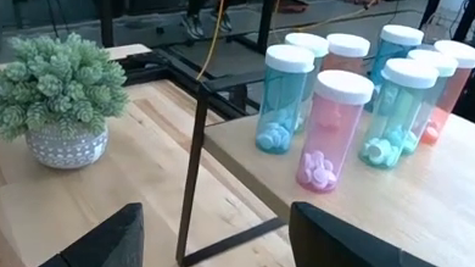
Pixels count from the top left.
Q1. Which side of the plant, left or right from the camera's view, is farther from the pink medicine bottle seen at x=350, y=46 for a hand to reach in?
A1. Left.

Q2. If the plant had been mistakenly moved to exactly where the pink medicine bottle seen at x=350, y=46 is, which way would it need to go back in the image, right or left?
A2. Left.

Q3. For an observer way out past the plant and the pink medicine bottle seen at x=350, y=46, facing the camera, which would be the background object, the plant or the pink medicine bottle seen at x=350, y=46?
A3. The pink medicine bottle.

